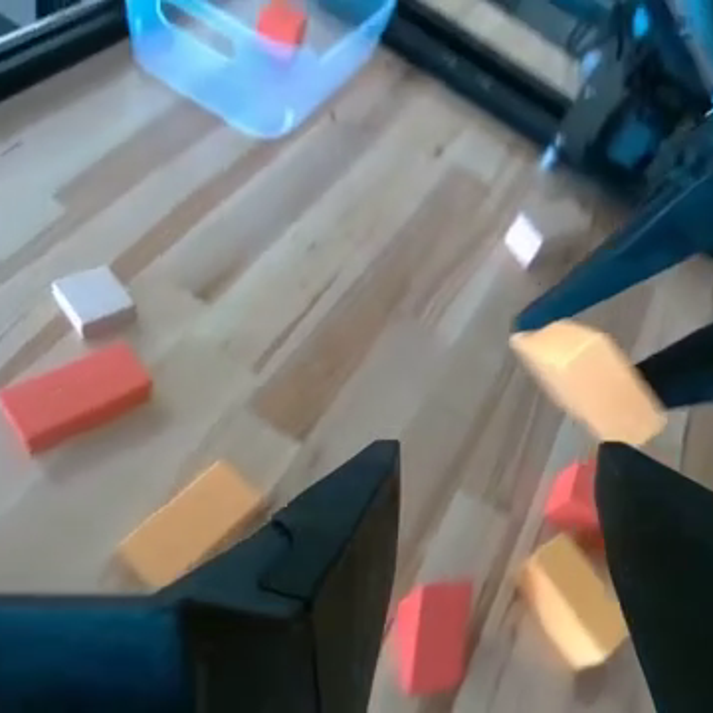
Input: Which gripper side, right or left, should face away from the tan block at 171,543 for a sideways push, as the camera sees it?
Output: Right.
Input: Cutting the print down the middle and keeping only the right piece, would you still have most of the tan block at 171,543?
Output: No.
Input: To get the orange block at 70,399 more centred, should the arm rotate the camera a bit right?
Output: No.
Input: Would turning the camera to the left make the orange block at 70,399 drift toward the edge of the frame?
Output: No.
